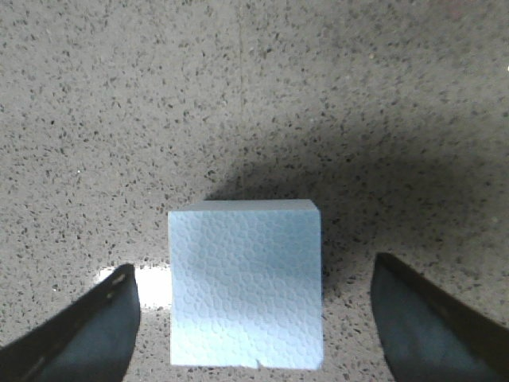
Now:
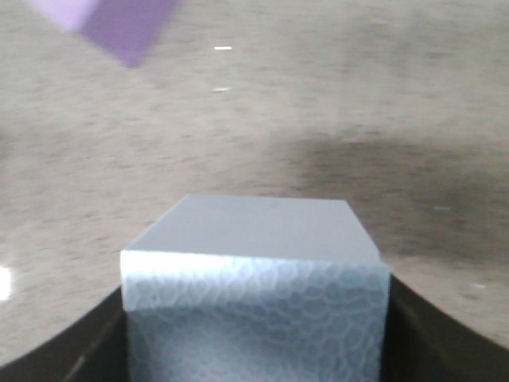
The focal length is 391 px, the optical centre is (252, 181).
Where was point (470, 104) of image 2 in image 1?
[216, 52]
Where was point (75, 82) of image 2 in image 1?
out of view
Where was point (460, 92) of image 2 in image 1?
[206, 40]
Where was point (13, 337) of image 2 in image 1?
out of view
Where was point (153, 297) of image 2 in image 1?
moved
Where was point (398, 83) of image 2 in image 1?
[147, 33]
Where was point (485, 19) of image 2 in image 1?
out of view
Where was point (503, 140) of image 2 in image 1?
[248, 87]
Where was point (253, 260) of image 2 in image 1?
moved
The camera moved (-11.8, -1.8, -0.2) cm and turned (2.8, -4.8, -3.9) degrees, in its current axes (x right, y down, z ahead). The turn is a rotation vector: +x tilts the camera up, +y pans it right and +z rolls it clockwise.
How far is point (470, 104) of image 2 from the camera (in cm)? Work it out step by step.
Same point in image 1: (216, 52)
Lens distortion: small
Corrected for the turn = (216, 52) rotated by (-2.8, 4.8, 3.9) degrees = (257, 72)
Parallax in x = 257 - 470 = -213 px
Pixels from centre = 257 - 252 = 5 px
Depth = (focal length * move right - pixels from centre * move ahead) / parallax = (391 * (-11.8) - 5 * (-0.2)) / (-213) = (-4613.8 - (-1)) / (-213) = -4612.8 / (-213) = 21.7 cm
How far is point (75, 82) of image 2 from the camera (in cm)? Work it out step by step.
Same point in image 1: out of view, so can't triangulate
Depth by eye: about 26.8 cm
